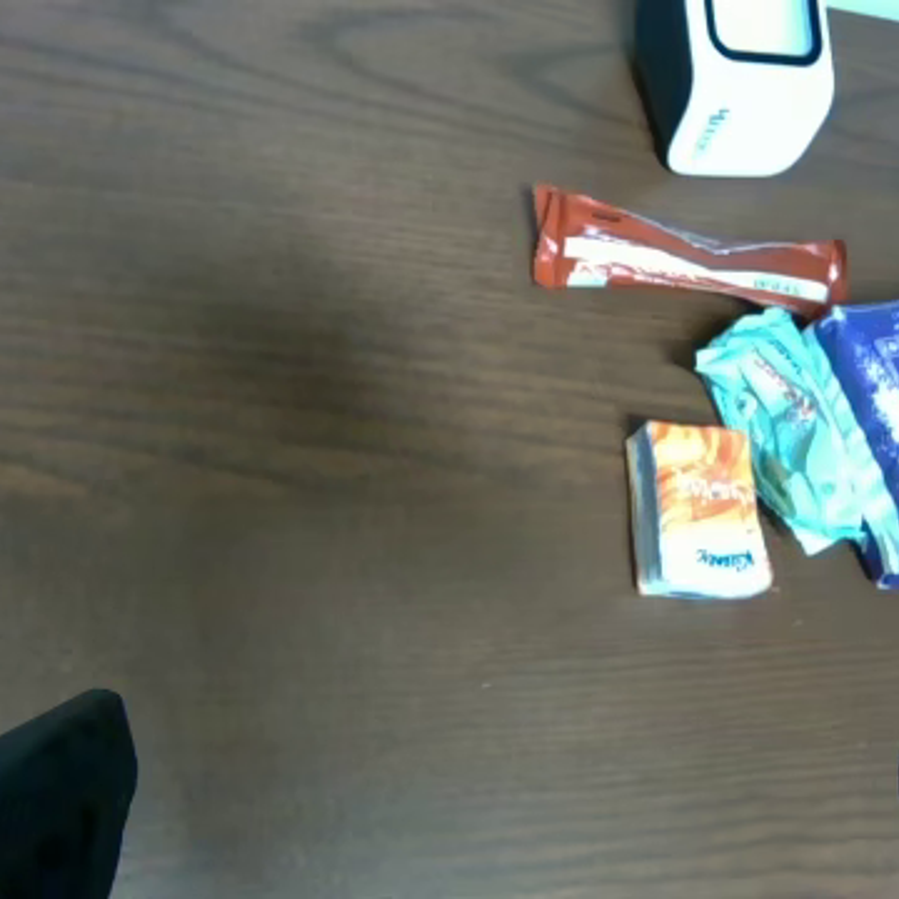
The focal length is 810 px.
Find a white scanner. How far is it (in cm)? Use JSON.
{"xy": [730, 53], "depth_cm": 40.3}
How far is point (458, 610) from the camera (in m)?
0.328
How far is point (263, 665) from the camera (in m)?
0.299
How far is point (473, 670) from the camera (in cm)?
32.1
